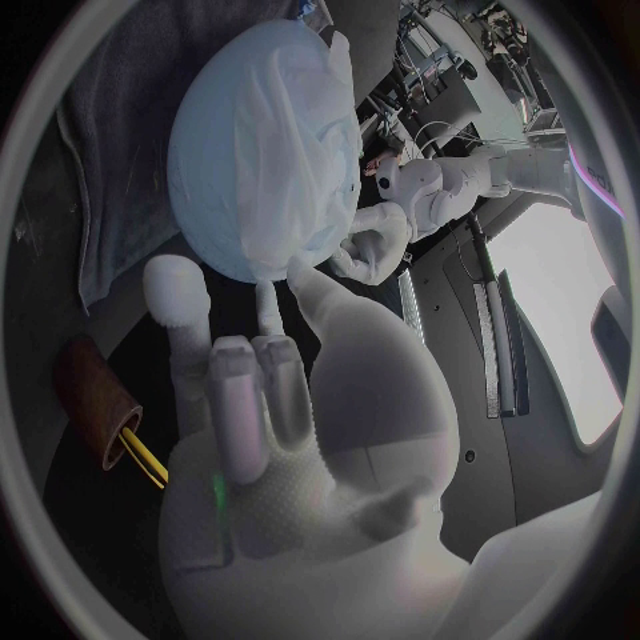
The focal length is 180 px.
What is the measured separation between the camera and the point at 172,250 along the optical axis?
0.762 ft

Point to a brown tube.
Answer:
(90, 398)

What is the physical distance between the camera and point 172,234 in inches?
8.10
